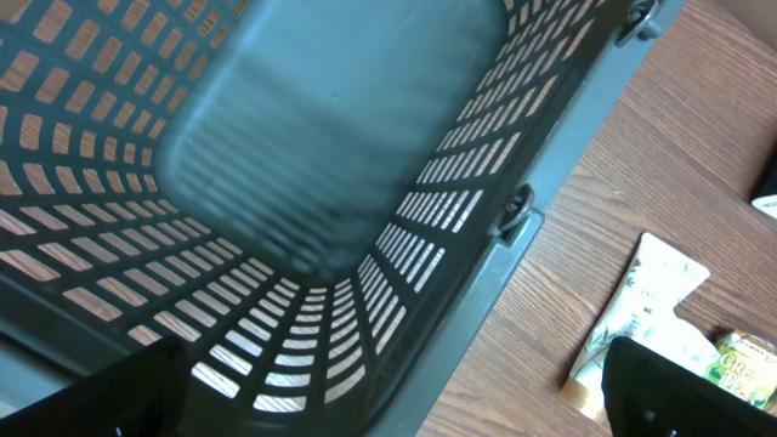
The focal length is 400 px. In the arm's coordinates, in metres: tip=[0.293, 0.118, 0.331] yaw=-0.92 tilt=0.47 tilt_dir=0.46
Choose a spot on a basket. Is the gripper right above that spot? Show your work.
Basket: at (287, 163)
Going straight down, the gripper lands at: (359, 251)
Error right in the picture ≈ -0.078 m
Error up in the picture ≈ 0.093 m
Picture right, in the arm's axes = (cos(yaw), sin(yaw)) = (cos(-0.92), sin(-0.92)) = (0.606, -0.796)
Picture up, in the arm's axes = (-sin(yaw), cos(yaw)) = (0.796, 0.606)
Move = error right · picture right + error up · picture up = -0.078 · (0.606, -0.796) + 0.093 · (0.796, 0.606) = (0.027, 0.118) m
Target = tip + move = (0.293, 0.118) + (0.027, 0.118) = (0.320, 0.236) m
Length of the move = √(0.027² + 0.118²) = 0.121 m
Lined up (within 0.02 m)? 0.121 ≥ 0.02, so no
